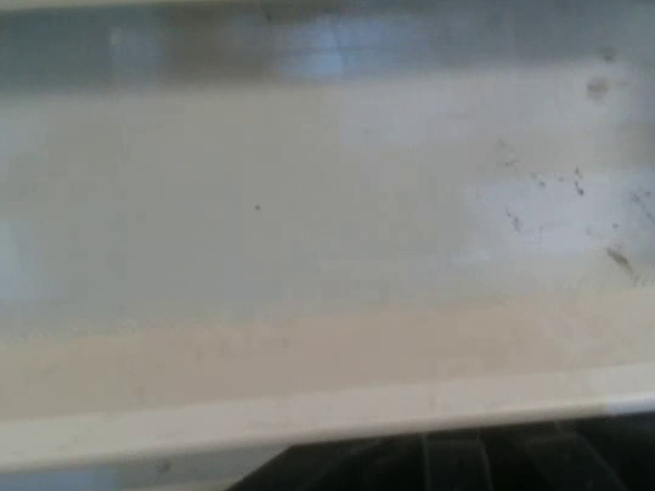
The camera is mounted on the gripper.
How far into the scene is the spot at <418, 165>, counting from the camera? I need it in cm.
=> roughly 16.7 centimeters
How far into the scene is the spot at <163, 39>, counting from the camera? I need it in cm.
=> roughly 16.8 centimeters
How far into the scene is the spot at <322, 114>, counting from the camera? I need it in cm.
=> roughly 17.0 centimeters
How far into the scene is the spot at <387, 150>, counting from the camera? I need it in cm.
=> roughly 16.7 centimeters
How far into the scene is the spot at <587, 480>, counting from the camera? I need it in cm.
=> roughly 10.6 centimeters
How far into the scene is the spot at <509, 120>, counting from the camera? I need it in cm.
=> roughly 16.8 centimeters
